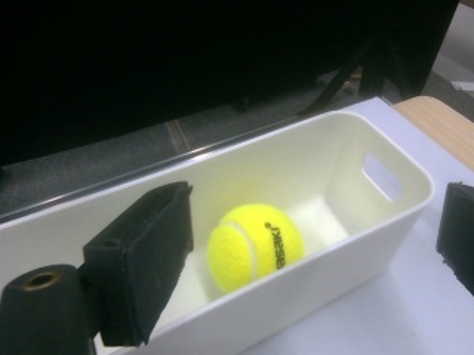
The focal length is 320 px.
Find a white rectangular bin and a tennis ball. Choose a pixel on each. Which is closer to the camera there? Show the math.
White rectangular bin: pixel (323, 169), depth ≈ 26.9 cm
Tennis ball: pixel (256, 240), depth ≈ 19.8 cm
Depths: 19.8 < 26.9
Closer: tennis ball
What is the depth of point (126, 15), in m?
0.886
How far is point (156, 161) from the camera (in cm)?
126.1
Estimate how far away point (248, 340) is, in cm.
20.0
